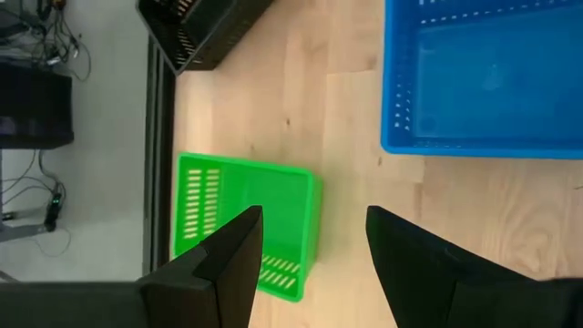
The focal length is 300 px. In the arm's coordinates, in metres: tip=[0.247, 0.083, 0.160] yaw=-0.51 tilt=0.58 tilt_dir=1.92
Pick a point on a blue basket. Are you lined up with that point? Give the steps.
Blue basket: at (483, 76)
Where the gripper would land: (393, 190)
Gap right in the picture: about 0.071 m
Gap up in the picture: about 0.091 m
Picture right, in the arm's axes = (cos(yaw), sin(yaw)) = (cos(-0.51), sin(-0.51)) = (0.873, -0.488)
Picture up, in the arm's axes = (-sin(yaw), cos(yaw)) = (0.488, 0.873)
Move = gap right * picture right + gap up * picture up = 0.071 * (0.873, -0.488) + 0.091 * (0.488, 0.873) = (0.106, 0.045) m
Goal = tip + move = (0.247, 0.083) + (0.106, 0.045) = (0.353, 0.128) m
Distance to move = sqrt(0.106^2 + 0.045^2) = 0.115 m
Lined up (within 0.02 m)? 0.115 >= 0.02, so no
